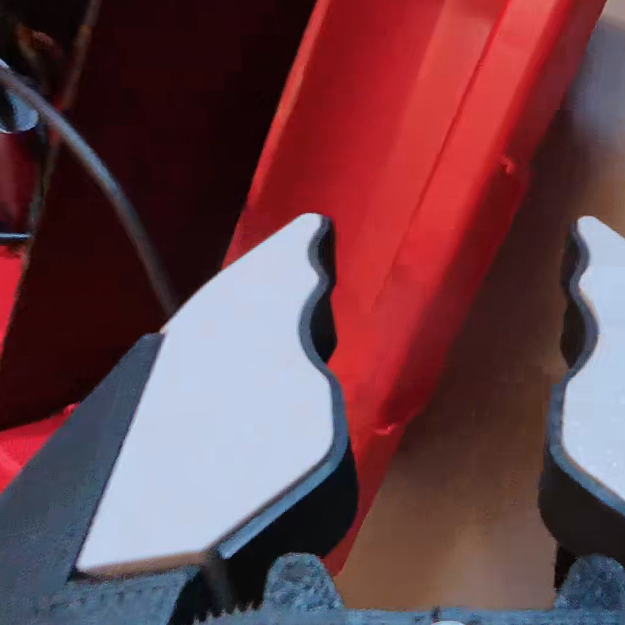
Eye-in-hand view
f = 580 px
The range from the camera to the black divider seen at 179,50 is seven inches.
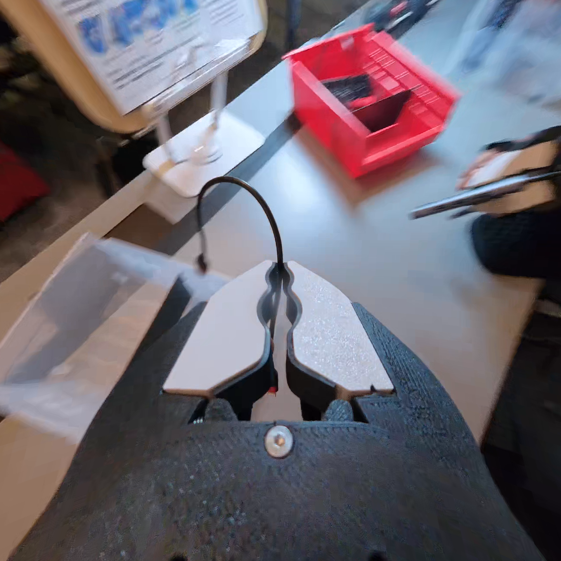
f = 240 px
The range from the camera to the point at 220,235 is eighteen inches.
